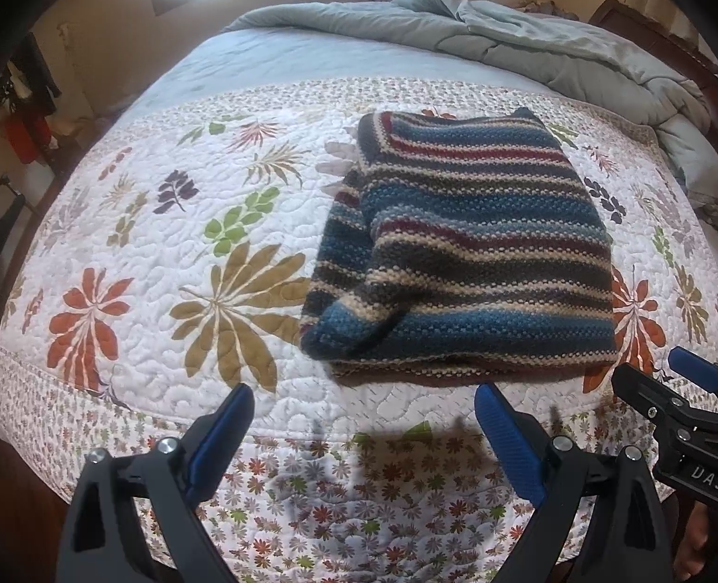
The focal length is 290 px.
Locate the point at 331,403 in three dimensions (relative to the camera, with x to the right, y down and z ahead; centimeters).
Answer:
(-2.0, 8.2, 19.9)

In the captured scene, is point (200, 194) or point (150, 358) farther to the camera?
point (200, 194)

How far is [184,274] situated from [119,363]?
11.4 centimetres

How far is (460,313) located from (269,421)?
0.512 ft

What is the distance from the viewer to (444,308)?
0.572 ft

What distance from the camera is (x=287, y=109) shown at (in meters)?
0.414

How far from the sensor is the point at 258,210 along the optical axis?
0.286 m

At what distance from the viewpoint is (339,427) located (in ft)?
0.631

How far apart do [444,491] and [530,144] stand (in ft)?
1.006

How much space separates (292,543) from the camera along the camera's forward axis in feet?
0.480

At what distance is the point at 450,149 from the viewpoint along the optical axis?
8.86 inches

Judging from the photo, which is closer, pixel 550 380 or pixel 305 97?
pixel 550 380

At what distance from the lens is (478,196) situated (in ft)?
0.664

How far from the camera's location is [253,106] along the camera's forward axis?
0.434 m

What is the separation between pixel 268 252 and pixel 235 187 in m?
0.119

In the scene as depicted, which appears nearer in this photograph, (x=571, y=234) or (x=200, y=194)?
(x=571, y=234)

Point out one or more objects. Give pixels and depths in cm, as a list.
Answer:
- striped sweater (467, 248): 18.4 cm
- flowery quilt (187, 229): 27.6 cm

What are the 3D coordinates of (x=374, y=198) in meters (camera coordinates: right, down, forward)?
(0.011, -0.065, 0.194)
